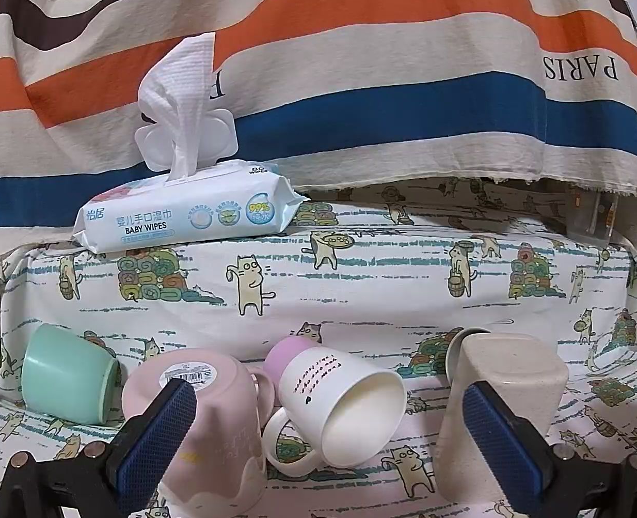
| the point at [136, 129] observed depth | 295mm |
| true distance the point at [436, 81] to the point at [346, 326] | 273mm |
| camera-to-point at [409, 256] distance | 285mm |
| the point at [346, 326] range from camera | 285mm |
| the point at [436, 81]/the point at [361, 366] closer to camera | the point at [361, 366] |
| range the point at [361, 366] to the point at [243, 205] | 158mm |
| the point at [243, 205] observed depth | 258mm |
